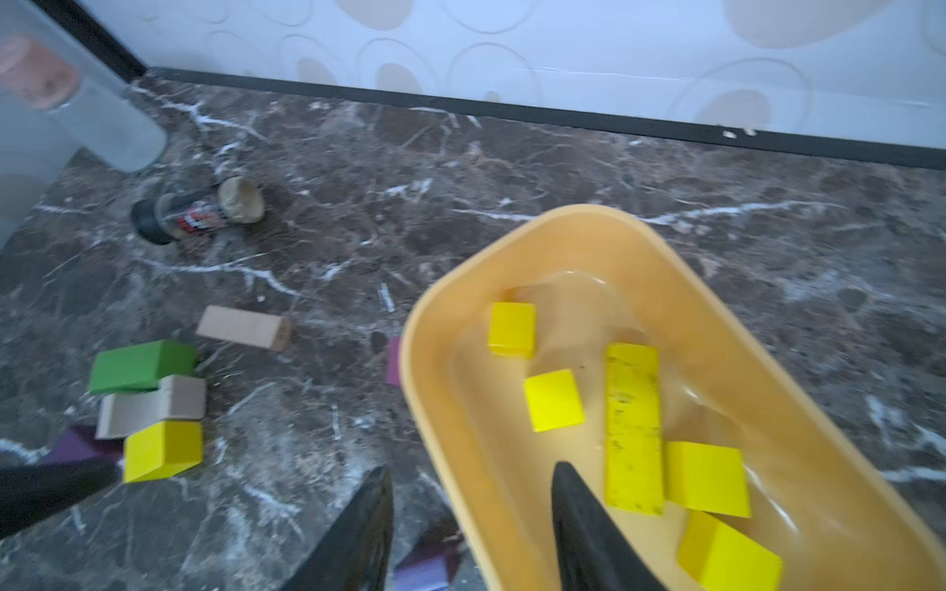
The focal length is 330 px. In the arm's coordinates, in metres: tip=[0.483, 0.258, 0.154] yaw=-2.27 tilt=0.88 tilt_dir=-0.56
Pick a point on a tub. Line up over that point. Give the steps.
Tub: pixel (415, 369)
Going straight down, the gripper lands at: (506, 462)
Error right in the picture ≈ -0.046 m
Error up in the picture ≈ 0.046 m
Picture right, in the arm's axes = (cos(yaw), sin(yaw)) = (cos(-2.27), sin(-2.27)) = (-0.644, -0.765)
Picture up, in the arm's axes = (-sin(yaw), cos(yaw)) = (0.765, -0.644)
Move = error right · picture right + error up · picture up = -0.046 · (-0.644, -0.765) + 0.046 · (0.765, -0.644) = (0.065, 0.006) m
New position = tip + move = (0.483, 0.258) + (0.065, 0.006) = (0.548, 0.264) m
Length of the move = √(0.065² + 0.006²) = 0.065 m
Lined up before moving (within 0.02 m)? 0.065 ≥ 0.02, so no
